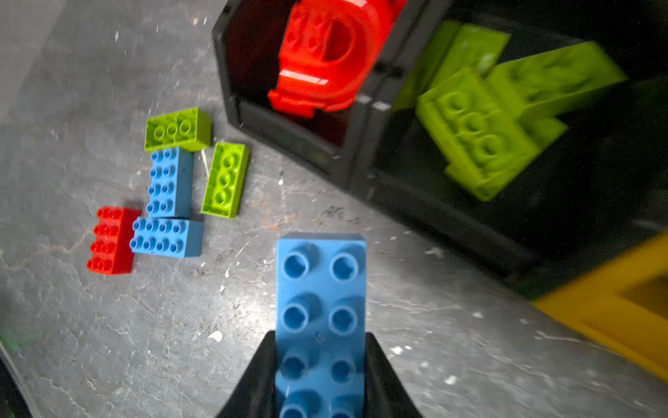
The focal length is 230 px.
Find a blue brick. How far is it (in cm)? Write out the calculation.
Position in the image: (321, 264)
Endpoints: (276, 325), (364, 326)
Size in pixels = √((364 − 276)² + (326 − 325)²) = 88 px
Physical size ≈ 2.7 cm
Distance from the camera = focal length × physical size / size in pixels = 230 × 2.7 / 88 = 7.1 cm
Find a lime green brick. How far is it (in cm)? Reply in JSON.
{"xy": [182, 129], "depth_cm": 22.8}
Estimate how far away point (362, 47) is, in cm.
16.8
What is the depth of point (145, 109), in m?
0.275
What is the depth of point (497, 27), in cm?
17.8
